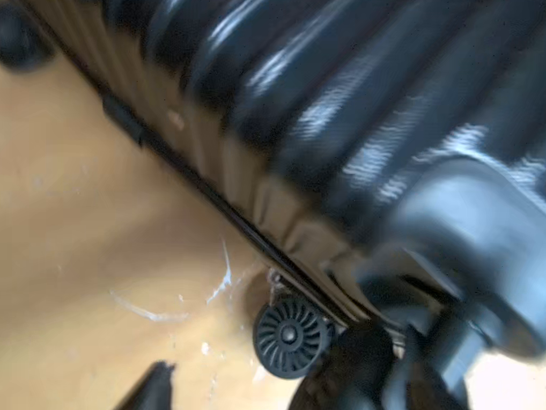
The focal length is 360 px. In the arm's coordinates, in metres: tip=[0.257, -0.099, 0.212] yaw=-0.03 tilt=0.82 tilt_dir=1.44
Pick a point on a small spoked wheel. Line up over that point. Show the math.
Small spoked wheel: pixel (289, 338)
Spot straight below the gripper: (248, 330)
Gap right in the picture ≈ 0.031 m
Gap up in the picture ≈ -0.005 m
Picture right, in the arm's axes = (cos(yaw), sin(yaw)) = (cos(-0.03), sin(-0.03)) = (1.000, -0.030)
Picture up, in the arm's axes = (-sin(yaw), cos(yaw)) = (0.030, 1.000)
Move = gap right · picture right + gap up · picture up = 0.031 · (1.000, -0.030) + (-0.005) · (0.030, 1.000) = (0.031, -0.006) m
Target = tip + move = (0.257, -0.099) + (0.031, -0.006) = (0.288, -0.105) m
Distance to move = √(0.031² + (-0.006)²) = 0.032 m
Lined up to begin with (within 0.02 m)? 0.032 ≥ 0.02, so no
